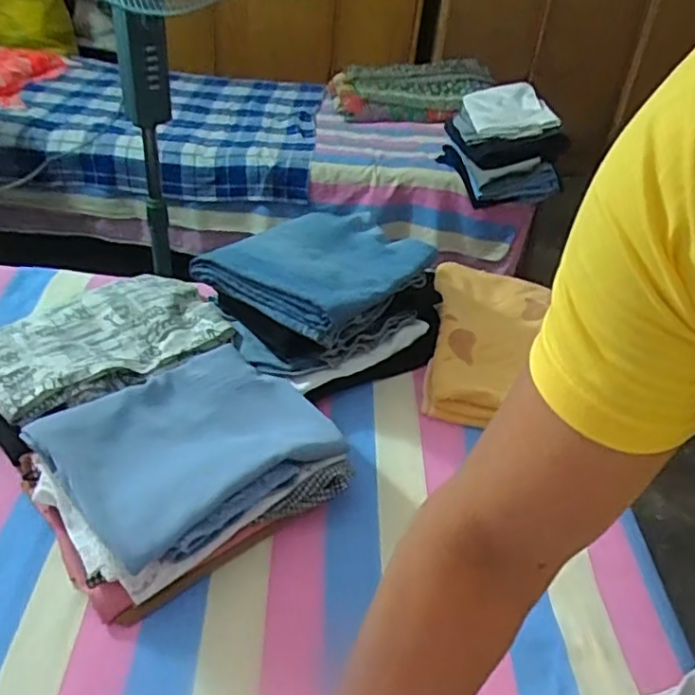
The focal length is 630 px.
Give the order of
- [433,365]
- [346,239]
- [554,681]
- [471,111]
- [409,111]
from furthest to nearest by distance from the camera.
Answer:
[409,111] → [471,111] → [346,239] → [433,365] → [554,681]

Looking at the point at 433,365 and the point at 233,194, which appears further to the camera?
the point at 233,194

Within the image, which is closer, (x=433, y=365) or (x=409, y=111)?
(x=433, y=365)

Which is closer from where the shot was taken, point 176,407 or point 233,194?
point 176,407

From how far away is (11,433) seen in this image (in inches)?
26.63

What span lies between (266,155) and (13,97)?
2.362 feet

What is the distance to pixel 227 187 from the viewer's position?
61.10 inches

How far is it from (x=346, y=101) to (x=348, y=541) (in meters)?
1.52

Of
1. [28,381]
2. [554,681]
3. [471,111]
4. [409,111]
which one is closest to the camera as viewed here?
[554,681]

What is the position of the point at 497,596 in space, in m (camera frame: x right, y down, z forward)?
(0.075, 0.125, 0.317)

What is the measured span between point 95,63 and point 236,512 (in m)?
1.82

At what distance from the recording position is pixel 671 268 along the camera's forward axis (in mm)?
214

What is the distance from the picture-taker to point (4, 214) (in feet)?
5.06

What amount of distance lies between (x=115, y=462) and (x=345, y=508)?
0.769 feet

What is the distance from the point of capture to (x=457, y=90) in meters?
1.91

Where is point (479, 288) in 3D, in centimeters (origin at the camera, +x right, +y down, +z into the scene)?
(19.8, -8.9, 94.7)

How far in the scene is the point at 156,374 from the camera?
2.428 feet

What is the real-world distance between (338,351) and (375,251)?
16.6 cm

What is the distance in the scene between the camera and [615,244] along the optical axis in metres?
0.23

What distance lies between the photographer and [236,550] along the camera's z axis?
614mm

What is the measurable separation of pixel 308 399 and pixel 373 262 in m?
0.21

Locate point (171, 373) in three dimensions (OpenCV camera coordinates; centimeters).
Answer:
(-20.5, 3.0, 74.0)

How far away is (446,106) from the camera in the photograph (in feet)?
6.19
